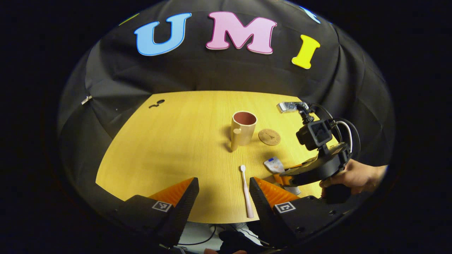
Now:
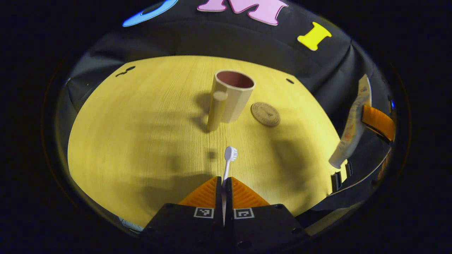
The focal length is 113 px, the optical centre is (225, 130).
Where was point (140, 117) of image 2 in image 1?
[183, 143]
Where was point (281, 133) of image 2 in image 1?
[281, 149]
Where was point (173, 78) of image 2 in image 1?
[201, 114]
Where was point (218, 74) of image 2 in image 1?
[234, 116]
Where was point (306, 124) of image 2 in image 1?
hidden
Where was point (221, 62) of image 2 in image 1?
[234, 96]
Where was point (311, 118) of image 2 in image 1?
hidden
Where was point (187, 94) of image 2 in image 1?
[214, 126]
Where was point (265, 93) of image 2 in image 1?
[269, 120]
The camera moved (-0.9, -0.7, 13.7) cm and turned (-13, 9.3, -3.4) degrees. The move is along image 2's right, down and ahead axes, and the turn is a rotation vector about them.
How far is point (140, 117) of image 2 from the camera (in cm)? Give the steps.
In image 1: (183, 143)
Lens distortion: too large to triangulate
Depth by eye ~ 19.7 cm
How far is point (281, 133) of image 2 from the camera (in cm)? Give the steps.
In image 1: (281, 149)
Lens distortion: too large to triangulate
Depth by eye ~ 26.2 cm
